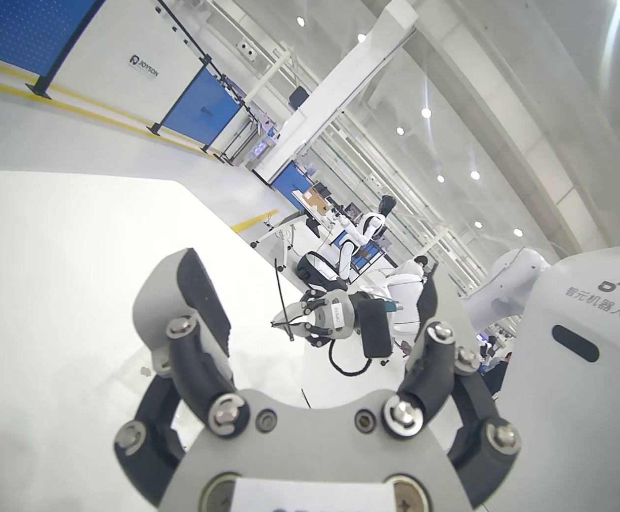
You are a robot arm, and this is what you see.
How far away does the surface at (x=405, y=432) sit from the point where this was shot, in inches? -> 2.1 in
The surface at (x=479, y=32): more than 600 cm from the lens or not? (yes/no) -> no
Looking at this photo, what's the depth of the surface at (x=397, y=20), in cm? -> 278.0 cm
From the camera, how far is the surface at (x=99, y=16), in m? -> 1.548 m
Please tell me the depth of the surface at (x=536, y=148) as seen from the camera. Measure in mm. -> 3184 mm
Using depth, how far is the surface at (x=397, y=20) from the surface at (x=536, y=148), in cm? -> 269.6 cm
